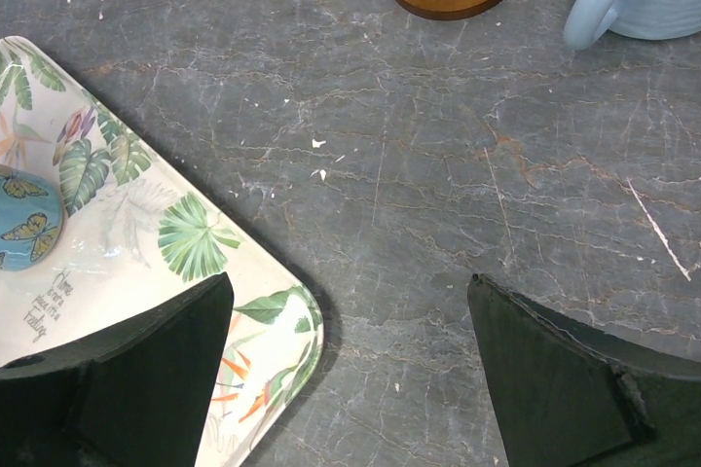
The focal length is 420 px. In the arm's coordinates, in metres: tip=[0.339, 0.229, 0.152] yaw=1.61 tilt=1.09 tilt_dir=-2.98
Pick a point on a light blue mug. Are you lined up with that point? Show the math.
Light blue mug: at (651, 19)
Spot straight below the gripper: (402, 298)
Error right in the picture ≈ 0.157 m
Error up in the picture ≈ 0.160 m
Picture right, in the arm's axes = (cos(yaw), sin(yaw)) = (cos(1.61), sin(1.61)) = (-0.039, 0.999)
Picture up, in the arm's axes = (-sin(yaw), cos(yaw)) = (-0.999, -0.039)
Move = error right × picture right + error up × picture up = 0.157 × (-0.039, 0.999) + 0.160 × (-0.999, -0.039) = (-0.166, 0.151) m
Goal = tip + move = (0.339, 0.229) + (-0.166, 0.151) = (0.173, 0.380) m
Length of the move = √((-0.166)² + 0.151²) = 0.224 m
Lined up (within 0.02 m)? 0.224 ≥ 0.02, so no
